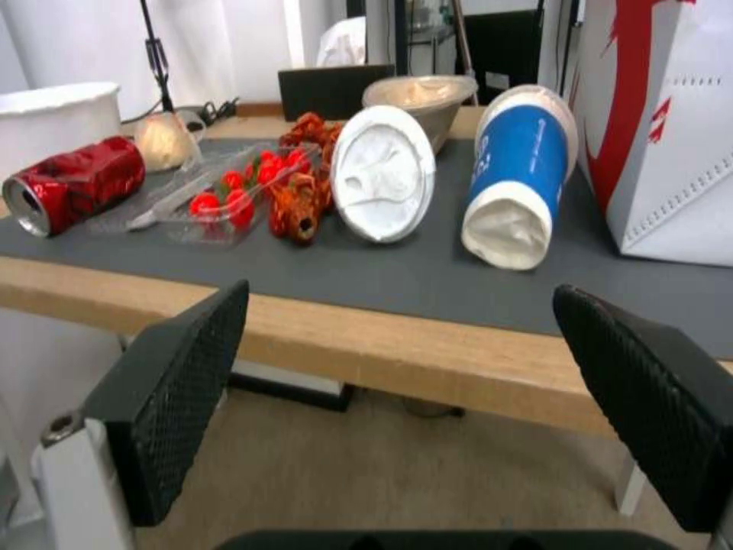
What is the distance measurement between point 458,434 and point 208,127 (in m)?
0.97

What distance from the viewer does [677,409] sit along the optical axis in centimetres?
7.3

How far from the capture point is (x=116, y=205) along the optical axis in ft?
1.58

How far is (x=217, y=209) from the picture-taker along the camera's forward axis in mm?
355

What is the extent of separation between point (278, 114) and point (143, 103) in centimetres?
48.1

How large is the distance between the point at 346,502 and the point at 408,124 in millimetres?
949

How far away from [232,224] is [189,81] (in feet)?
2.67

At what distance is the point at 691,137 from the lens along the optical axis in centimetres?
23.7

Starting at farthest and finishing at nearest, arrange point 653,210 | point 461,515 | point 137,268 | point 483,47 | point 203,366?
point 483,47, point 461,515, point 137,268, point 653,210, point 203,366

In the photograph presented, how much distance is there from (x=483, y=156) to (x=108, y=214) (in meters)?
0.44

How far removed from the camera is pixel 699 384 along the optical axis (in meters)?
0.07

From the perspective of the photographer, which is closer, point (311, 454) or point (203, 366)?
point (203, 366)

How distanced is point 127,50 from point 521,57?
2290mm

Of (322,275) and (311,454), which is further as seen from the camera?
(311,454)

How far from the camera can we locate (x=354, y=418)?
1.26 m

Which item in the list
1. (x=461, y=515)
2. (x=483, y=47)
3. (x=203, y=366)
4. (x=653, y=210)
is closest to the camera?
(x=203, y=366)

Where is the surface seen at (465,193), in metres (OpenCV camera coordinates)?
(0.108, -0.066, 0.409)

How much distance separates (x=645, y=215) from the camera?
260mm

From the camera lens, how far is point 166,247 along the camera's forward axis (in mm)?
363

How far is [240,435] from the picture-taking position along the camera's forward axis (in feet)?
4.10

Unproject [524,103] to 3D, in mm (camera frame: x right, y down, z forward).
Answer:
(132, -108, 313)

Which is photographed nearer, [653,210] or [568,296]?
[568,296]

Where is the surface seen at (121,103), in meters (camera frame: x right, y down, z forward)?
(-0.738, -0.381, 1.100)
